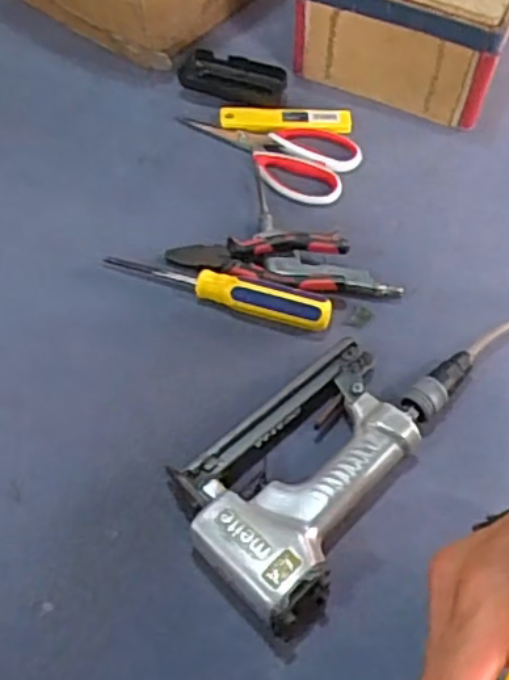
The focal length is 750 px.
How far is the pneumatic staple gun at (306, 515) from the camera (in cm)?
54.8
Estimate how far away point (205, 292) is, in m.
0.619
